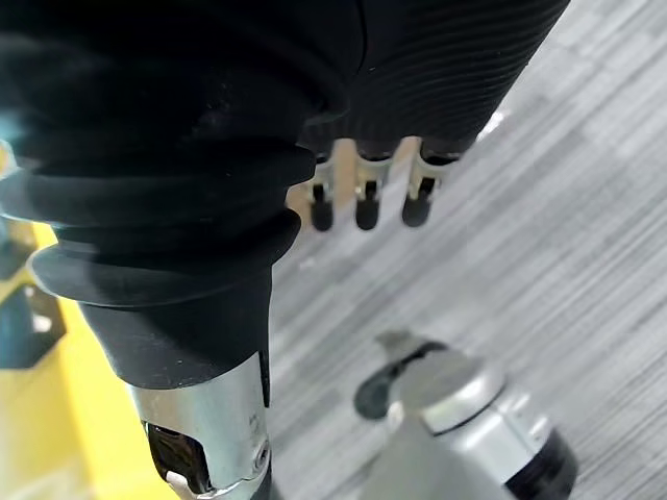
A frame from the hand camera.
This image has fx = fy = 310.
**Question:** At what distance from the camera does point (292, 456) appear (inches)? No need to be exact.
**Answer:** 23 inches

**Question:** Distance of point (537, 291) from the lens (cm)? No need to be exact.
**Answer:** 51 centimetres

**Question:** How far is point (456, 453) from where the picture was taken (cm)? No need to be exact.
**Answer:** 22 centimetres

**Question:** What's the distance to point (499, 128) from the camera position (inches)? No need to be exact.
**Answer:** 23 inches

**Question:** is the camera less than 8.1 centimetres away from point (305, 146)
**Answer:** No

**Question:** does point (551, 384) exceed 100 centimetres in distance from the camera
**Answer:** No

